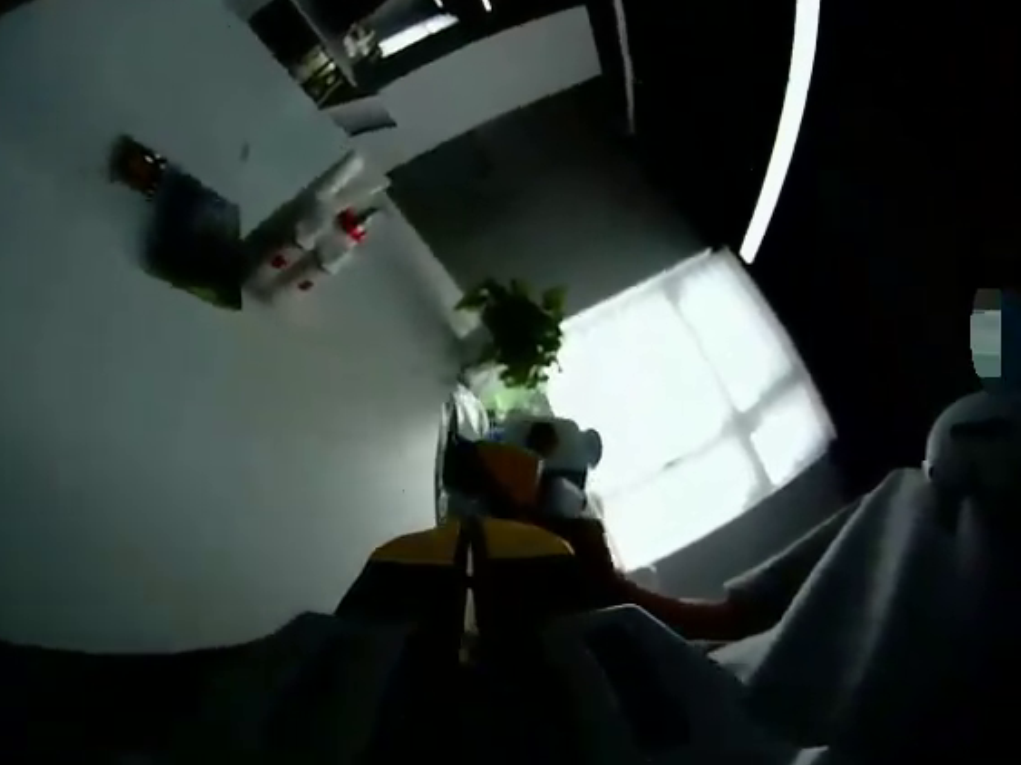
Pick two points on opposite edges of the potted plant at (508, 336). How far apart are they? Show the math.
Real size: about 32.5 cm
Opposite edges: (505, 383), (512, 282)
Size in pixels = sqrt((512 - 505)^2 + (383 - 282)^2) = 101 px
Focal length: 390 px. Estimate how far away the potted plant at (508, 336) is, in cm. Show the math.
Distance from the camera = focal length * real size / size in pixels = 390 * 32.5 / 101 = 125.5 cm
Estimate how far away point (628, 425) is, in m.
2.410
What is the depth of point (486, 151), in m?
3.503
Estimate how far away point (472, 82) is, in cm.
245.5
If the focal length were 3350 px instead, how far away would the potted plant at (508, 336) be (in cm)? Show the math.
Distance from the camera = focal length * real size / size in pixels = 3350 * 32.5 / 101 = 1078.0 cm
